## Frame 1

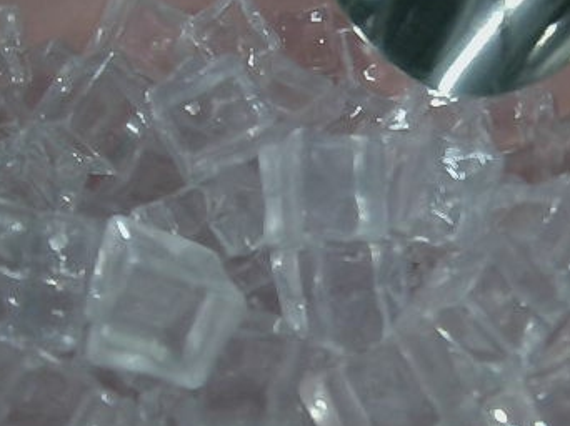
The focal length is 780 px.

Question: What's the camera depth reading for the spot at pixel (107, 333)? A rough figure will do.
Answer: 129 millimeters

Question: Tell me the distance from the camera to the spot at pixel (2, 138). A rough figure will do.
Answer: 176 millimeters

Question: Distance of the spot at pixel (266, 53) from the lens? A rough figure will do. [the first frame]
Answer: 208 millimeters

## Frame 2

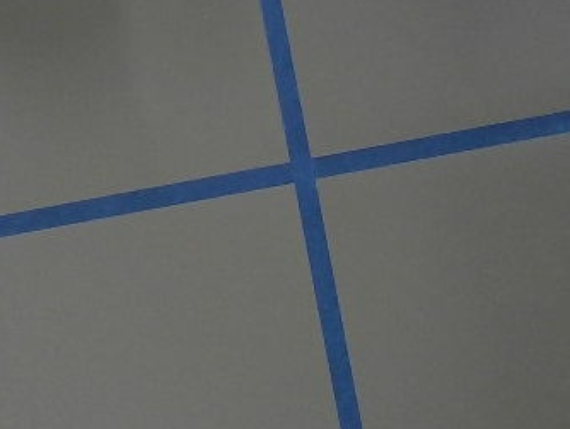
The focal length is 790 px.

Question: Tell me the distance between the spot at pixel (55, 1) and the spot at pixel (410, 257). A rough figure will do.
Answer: 199 millimeters

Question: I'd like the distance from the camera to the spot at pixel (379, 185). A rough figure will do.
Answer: 362 millimeters

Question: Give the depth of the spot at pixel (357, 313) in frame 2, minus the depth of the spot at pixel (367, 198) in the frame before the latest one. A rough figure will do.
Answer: 208 millimeters

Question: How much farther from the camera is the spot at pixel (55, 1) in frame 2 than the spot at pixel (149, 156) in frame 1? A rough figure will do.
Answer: 171 millimeters

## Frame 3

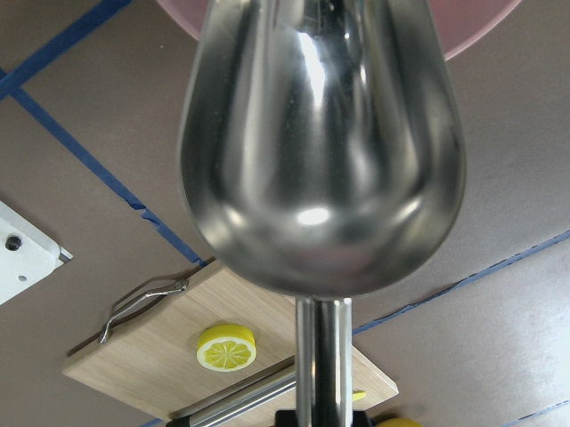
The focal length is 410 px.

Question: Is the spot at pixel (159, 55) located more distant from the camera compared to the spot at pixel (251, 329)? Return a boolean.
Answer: false

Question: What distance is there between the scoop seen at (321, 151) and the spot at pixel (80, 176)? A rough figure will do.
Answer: 277 millimeters

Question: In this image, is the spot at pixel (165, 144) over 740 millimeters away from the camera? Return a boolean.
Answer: false

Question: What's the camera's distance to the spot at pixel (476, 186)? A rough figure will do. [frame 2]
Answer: 364 millimeters

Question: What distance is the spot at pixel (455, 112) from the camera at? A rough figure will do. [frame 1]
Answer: 203 millimeters

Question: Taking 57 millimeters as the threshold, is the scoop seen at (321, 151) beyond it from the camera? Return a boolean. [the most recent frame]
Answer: true

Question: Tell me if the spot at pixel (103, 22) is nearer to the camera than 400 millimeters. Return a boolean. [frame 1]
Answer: true

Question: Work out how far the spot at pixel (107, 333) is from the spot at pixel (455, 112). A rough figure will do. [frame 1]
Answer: 115 millimeters

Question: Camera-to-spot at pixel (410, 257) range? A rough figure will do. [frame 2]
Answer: 364 millimeters

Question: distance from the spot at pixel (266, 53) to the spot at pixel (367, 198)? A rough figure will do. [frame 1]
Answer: 69 millimeters

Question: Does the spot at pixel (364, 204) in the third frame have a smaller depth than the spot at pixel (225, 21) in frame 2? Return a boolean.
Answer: true

